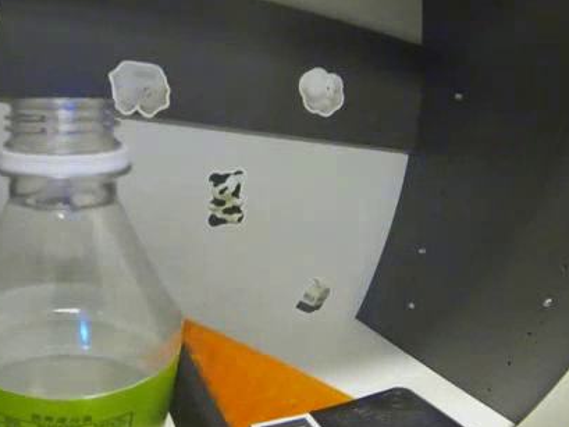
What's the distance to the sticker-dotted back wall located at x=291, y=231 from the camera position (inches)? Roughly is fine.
16 in.
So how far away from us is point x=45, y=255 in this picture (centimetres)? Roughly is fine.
10 cm.
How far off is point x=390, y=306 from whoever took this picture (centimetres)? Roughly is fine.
45 cm.
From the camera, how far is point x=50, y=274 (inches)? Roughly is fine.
4 in.
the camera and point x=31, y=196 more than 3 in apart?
Yes.
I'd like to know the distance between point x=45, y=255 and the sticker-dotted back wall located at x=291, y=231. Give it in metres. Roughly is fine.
0.31 m.
